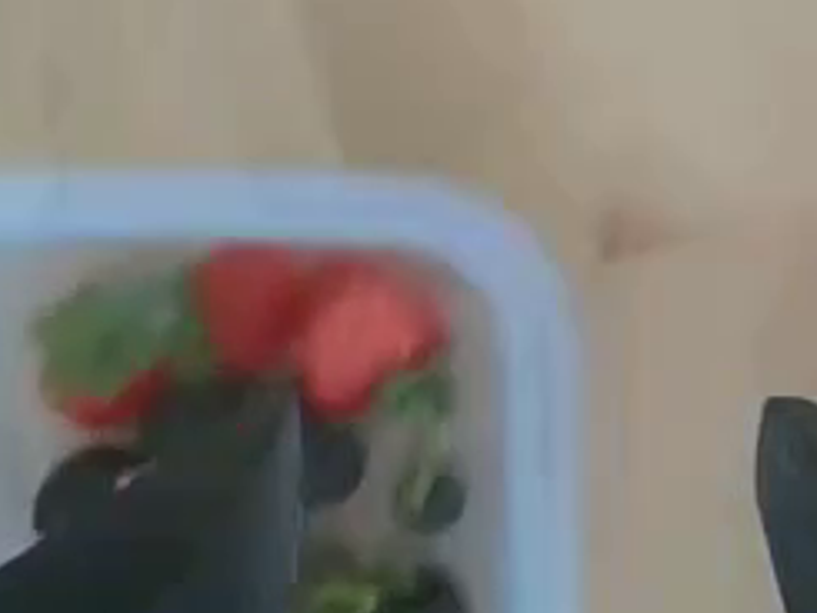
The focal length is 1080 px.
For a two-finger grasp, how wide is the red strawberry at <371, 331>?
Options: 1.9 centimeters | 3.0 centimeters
3.0 centimeters
